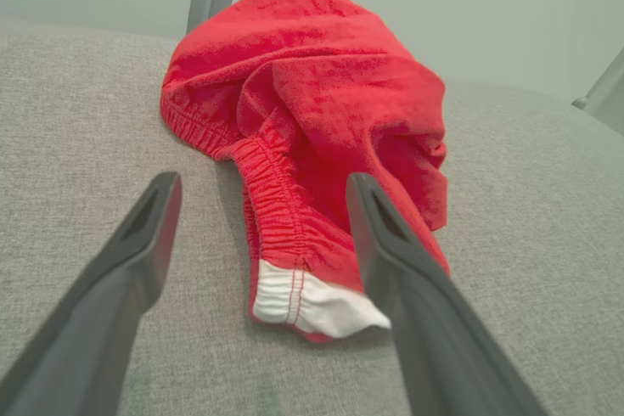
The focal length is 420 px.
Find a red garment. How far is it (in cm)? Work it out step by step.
Location: (302, 98)
Edges: (244, 193), (441, 103)
Apparent span = √((441 − 244)² + (193 − 103)²) = 217 px
Real span ≈ 9.9 cm
Depth = focal length × real span / apparent span = 420 × 9.9 / 217 = 19.2 cm
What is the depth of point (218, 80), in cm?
21.8
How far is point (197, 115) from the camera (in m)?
0.235
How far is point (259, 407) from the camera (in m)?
0.144
